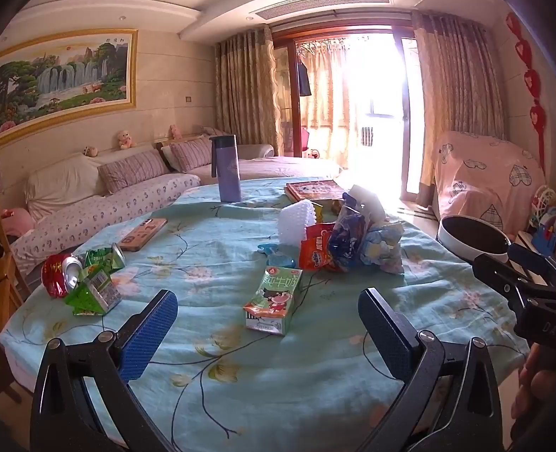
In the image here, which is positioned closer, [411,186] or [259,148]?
[411,186]

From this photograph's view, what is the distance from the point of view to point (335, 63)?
2.954 meters

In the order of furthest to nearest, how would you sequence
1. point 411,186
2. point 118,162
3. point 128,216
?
point 411,186
point 118,162
point 128,216

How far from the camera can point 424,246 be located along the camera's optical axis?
1.119ft

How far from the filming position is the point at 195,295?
27.3cm

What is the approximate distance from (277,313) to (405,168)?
2463 mm

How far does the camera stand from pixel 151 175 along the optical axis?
5.993 ft

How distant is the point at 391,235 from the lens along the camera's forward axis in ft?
0.954

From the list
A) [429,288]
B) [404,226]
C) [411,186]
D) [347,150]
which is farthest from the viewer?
[347,150]

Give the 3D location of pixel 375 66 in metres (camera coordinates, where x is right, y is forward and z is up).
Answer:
(1.638, 2.598, 2.594)

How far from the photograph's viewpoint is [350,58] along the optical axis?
9.013 feet

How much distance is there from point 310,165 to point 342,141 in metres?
2.093

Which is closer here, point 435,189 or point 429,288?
point 429,288

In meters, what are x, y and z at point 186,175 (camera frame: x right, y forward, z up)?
(-0.793, 1.752, 0.440)

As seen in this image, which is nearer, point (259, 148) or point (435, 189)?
point (435, 189)

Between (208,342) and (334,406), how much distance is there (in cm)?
14.2

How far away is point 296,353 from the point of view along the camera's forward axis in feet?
0.624

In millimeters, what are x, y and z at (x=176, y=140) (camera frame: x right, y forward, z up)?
(-1208, 2297, 1032)

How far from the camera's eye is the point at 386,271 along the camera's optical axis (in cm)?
29.7

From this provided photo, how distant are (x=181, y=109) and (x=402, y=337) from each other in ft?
10.036

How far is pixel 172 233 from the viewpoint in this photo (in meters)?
0.458

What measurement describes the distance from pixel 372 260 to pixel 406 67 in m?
2.529

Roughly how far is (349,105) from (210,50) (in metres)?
2.424
